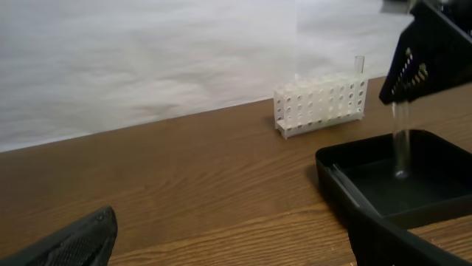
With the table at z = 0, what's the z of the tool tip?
Around 178 mm.

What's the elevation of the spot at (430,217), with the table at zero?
Around 15 mm.

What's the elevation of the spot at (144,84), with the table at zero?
Around 103 mm.

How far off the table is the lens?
Around 256 mm.

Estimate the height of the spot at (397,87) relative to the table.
Around 147 mm.

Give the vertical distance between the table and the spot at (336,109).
Around 33 mm.

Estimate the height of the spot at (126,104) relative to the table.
Around 61 mm.

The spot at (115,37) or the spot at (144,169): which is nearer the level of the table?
The spot at (144,169).

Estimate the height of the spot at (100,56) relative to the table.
Around 182 mm.

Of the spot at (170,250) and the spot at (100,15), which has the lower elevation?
The spot at (170,250).

